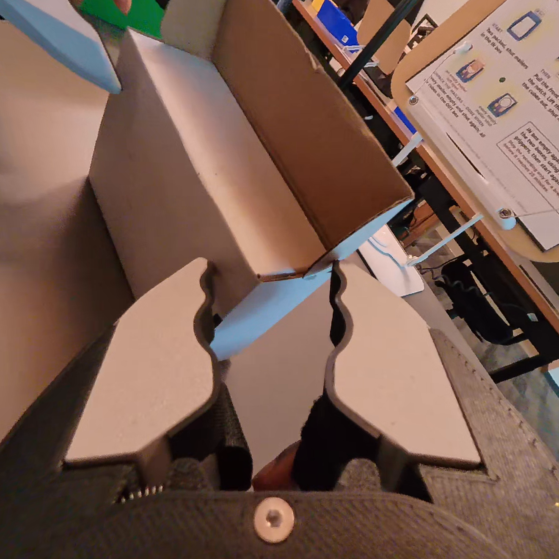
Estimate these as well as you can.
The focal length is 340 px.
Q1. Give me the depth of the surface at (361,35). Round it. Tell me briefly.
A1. I'd estimate 193 centimetres.

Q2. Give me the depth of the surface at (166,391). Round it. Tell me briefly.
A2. I'd estimate 7 centimetres.

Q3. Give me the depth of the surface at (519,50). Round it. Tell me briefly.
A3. I'd estimate 42 centimetres.

